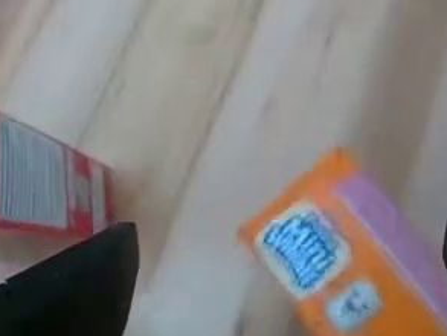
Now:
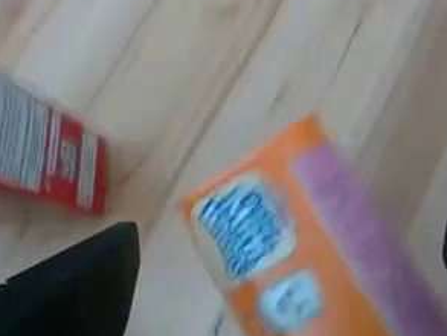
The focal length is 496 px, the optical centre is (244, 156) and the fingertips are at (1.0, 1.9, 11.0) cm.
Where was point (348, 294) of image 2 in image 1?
[401, 295]
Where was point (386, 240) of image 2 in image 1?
[422, 247]
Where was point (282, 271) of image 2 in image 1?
[343, 280]
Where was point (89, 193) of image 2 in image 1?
[101, 220]
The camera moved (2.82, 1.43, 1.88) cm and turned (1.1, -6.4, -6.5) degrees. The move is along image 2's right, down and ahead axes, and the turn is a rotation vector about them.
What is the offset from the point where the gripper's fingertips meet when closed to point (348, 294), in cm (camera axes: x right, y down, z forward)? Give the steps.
Match in image 1: (401, 295)
Lens distortion: small
Corrected for the turn = (401, 295) rotated by (-1.1, 6.4, 6.5) degrees = (447, 332)
Parallax in x = 447 - 348 = 99 px
Pixels from centre = 447 - 244 = 203 px
Depth = (focal length * move right - pixels from centre * move ahead) / parallax = (496 * 2.82 - 203 * 1.88) / 99 = (1398.72 - 381.64) / 99 = 1017.08 / 99 = 10.3 cm
Right of the camera = (x - centre x) * depth / focal length = (348 - 244) * 10.3 / 496 = 2.2 cm
Down from the camera = (y - centre y) * depth / focal length = (294 - 156) * 10.3 / 496 = 2.9 cm
From the fingertips = (right, down, depth) - fingertips = (2.2, 2.9, 10.3) - (1.0, 1.9, 11.0) = (1.2, 1.0, -0.7) cm
Is that point where the fingertips would close? yes
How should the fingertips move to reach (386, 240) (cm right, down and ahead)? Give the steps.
Match in image 1: (422, 247)
Lens distortion: small
Corrected for the turn = (422, 247) rotated by (-1.1, 6.4, 6.5) degrees = (475, 285)
Parallax in x = 475 - 386 = 89 px
Pixels from centre = 475 - 244 = 231 px
Depth = (focal length * move right - pixels from centre * move ahead) / parallax = (496 * 2.82 - 231 * 1.88) / 89 = (1398.72 - 434.28) / 89 = 964.44 / 89 = 10.8 cm
Right of the camera = (x - centre x) * depth / focal length = (386 - 244) * 10.8 / 496 = 3.1 cm
Down from the camera = (y - centre y) * depth / focal length = (240 - 156) * 10.8 / 496 = 1.8 cm
From the fingertips = (right, down, depth) - fingertips = (3.1, 1.8, 10.8) - (1.0, 1.9, 11.0) = (2.1, -0.1, -0.2) cm
Is that point where the fingertips would close? maybe
